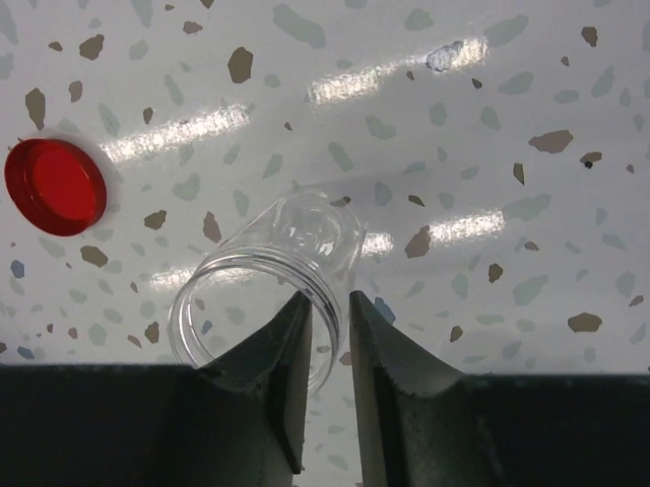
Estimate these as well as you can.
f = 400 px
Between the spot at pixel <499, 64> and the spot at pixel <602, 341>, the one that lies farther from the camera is the spot at pixel <602, 341>.
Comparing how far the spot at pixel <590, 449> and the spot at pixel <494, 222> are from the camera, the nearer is the spot at pixel <590, 449>.
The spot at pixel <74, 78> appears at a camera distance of 0.240 m.
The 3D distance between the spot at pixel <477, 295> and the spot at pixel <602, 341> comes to 0.083 m.
